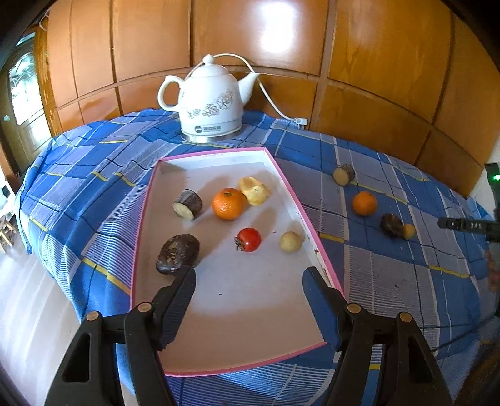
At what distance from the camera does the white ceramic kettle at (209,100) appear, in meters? 0.328 meters.
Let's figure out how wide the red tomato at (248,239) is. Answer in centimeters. 2.6 centimeters.
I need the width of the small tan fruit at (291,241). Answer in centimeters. 2.6 centimeters.
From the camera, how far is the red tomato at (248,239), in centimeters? 19.7 centimeters.
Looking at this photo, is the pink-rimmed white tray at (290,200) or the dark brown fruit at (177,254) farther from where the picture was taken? The pink-rimmed white tray.
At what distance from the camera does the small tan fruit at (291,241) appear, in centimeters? 20.0 centimeters.
